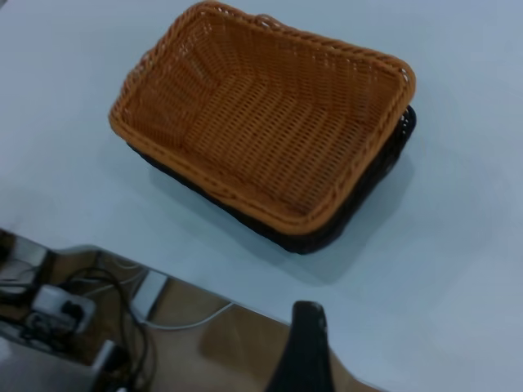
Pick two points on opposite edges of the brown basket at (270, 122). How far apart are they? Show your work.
Physical size ≈ 20.3 cm
Edges: (209, 200), (316, 35)
Apparent size = √((316 − 209)² + (200 − 35)²) = 197 px
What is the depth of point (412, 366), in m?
0.49
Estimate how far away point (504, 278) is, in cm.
51.2
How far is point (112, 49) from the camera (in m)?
0.78
